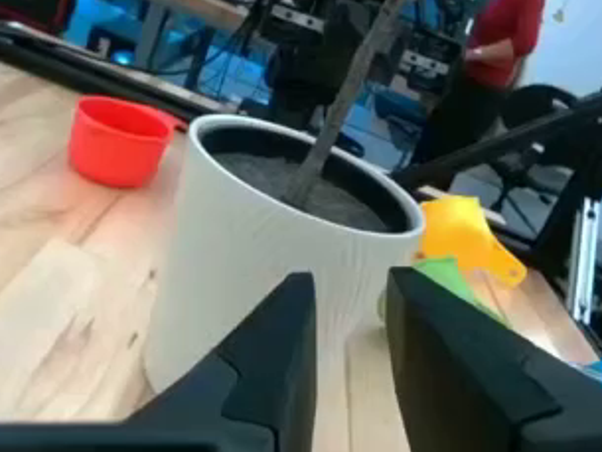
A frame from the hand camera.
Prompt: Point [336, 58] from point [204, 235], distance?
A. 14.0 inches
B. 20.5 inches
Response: A. 14.0 inches

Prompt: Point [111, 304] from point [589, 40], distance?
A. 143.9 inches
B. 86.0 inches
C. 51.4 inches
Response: A. 143.9 inches

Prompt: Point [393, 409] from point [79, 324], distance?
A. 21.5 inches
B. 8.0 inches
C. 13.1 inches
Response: B. 8.0 inches

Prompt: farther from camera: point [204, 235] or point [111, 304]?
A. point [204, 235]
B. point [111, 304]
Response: B. point [111, 304]

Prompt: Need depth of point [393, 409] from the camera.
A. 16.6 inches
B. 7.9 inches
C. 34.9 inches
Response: A. 16.6 inches

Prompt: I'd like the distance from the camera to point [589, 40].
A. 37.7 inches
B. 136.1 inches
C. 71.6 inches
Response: B. 136.1 inches

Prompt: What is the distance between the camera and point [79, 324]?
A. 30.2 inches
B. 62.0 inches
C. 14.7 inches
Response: C. 14.7 inches

